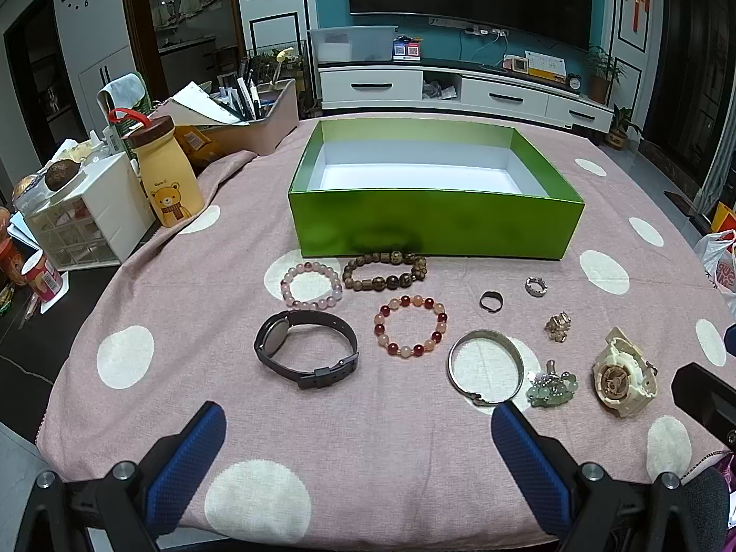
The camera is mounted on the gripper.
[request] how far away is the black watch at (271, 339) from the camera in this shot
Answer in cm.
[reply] Approximately 22.7 cm
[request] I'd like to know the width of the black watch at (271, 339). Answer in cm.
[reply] Approximately 6.9 cm
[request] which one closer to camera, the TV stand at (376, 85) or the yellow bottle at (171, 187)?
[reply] The yellow bottle
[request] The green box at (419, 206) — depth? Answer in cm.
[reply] Approximately 25.9 cm
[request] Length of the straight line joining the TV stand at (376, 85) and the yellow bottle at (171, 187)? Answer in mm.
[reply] Approximately 1719 mm
